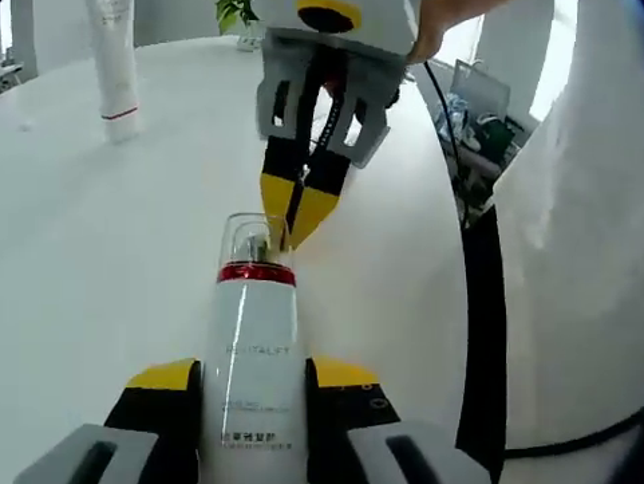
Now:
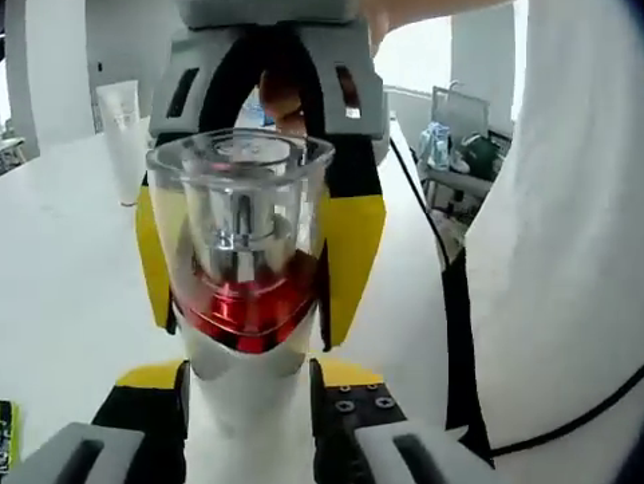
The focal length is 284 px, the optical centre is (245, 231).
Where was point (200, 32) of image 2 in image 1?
moved
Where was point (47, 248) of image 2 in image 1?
[17, 169]
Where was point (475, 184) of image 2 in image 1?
[484, 164]
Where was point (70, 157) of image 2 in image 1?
[63, 77]
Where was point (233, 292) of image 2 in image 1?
moved
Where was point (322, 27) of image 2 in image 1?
moved
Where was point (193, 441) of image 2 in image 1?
hidden
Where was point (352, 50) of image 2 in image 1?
moved
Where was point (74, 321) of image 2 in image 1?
[28, 253]
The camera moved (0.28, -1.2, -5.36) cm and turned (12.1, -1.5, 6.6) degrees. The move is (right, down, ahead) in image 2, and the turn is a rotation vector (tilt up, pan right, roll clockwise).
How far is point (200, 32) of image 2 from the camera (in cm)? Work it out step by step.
Same point in image 1: it moved, so can't triangulate
Estimated depth ≈ 10.4 cm
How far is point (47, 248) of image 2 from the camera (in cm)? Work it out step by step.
Same point in image 1: (17, 169)
Lens distortion: too large to triangulate
Estimated depth ≈ 31.4 cm
